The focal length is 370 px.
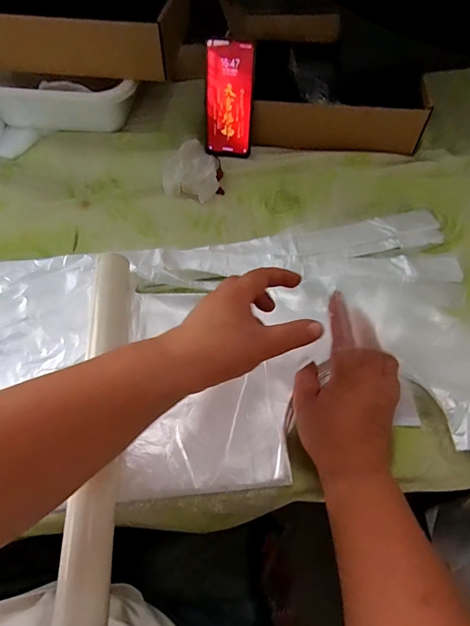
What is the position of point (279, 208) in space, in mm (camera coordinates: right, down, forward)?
(69, -160, 569)

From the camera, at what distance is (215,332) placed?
284 mm

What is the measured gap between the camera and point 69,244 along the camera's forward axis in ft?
1.780

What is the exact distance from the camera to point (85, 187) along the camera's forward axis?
0.596 metres

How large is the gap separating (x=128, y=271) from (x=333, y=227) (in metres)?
0.295

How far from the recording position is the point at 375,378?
34.9 centimetres

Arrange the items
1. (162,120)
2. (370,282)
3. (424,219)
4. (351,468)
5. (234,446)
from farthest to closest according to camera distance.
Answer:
(162,120), (424,219), (370,282), (234,446), (351,468)

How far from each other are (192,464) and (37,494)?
14.5 cm

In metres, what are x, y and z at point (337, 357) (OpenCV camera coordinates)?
(0.093, 0.041, 0.337)

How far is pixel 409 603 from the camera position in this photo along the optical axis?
25.3 centimetres

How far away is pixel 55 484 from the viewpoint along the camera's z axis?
24.5cm

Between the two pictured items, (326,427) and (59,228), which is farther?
(59,228)

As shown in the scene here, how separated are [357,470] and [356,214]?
1.246ft

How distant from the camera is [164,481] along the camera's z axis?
1.130 ft

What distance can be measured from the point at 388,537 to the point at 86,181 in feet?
2.018

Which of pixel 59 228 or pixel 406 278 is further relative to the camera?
pixel 59 228

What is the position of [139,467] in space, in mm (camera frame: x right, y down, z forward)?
(-91, 148, 354)

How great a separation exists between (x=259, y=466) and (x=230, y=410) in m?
0.062

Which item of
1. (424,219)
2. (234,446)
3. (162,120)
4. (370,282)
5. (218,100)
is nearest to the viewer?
(234,446)

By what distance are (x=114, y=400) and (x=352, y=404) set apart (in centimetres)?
20.5

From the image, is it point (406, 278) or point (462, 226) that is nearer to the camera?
point (406, 278)

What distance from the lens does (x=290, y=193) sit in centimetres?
58.2

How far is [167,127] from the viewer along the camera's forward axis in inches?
27.58
